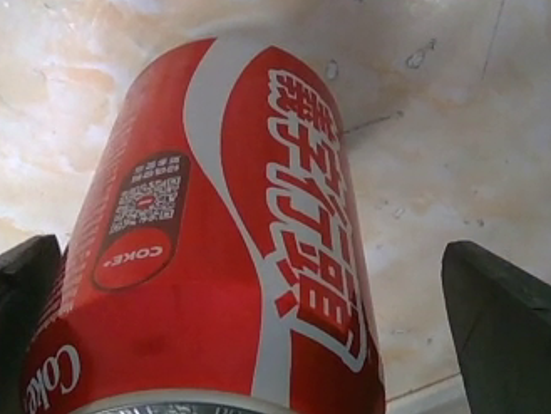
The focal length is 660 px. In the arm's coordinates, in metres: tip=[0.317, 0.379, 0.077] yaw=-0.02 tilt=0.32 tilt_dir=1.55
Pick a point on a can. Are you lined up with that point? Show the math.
Can: at (205, 393)
Spot straight below the gripper: (253, 243)
Gap right in the image ~ -0.006 m
Gap up in the image ~ 0.019 m (measured parallel to the ground, though from here the point appears below the landing spot)
Image right, in the arm's axes = (cos(yaw), sin(yaw)) = (cos(-0.02), sin(-0.02)) = (1.000, -0.020)
Image up, in the arm's axes = (-sin(yaw), cos(yaw)) = (0.020, 1.000)
Move = gap right * image right + gap up * image up = -0.006 * (1.000, -0.020) + 0.019 * (0.020, 1.000) = (-0.006, 0.019) m
Goal = tip + move = (0.317, 0.379) + (-0.006, 0.019) = (0.311, 0.398) m
Distance to move = sqrt((-0.006)**2 + 0.019**2) = 0.01992 m
Lined up (within 0.02 m)? 0.01992 < 0.02, so yes
